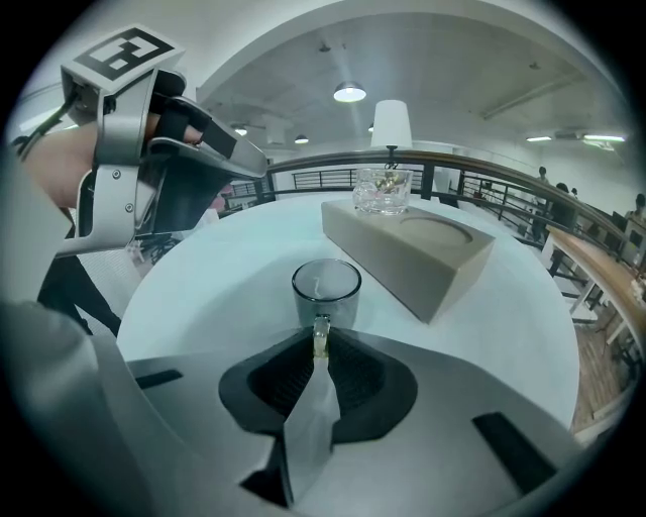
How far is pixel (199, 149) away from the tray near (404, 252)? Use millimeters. 175 millimeters
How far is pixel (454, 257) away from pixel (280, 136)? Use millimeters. 5332 millimeters
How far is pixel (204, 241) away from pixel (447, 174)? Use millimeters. 6076 millimeters
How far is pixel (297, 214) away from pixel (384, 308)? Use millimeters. 391 millimeters
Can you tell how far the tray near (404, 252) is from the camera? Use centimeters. 12.5 centimeters
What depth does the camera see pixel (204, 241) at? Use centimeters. 34.5 centimeters
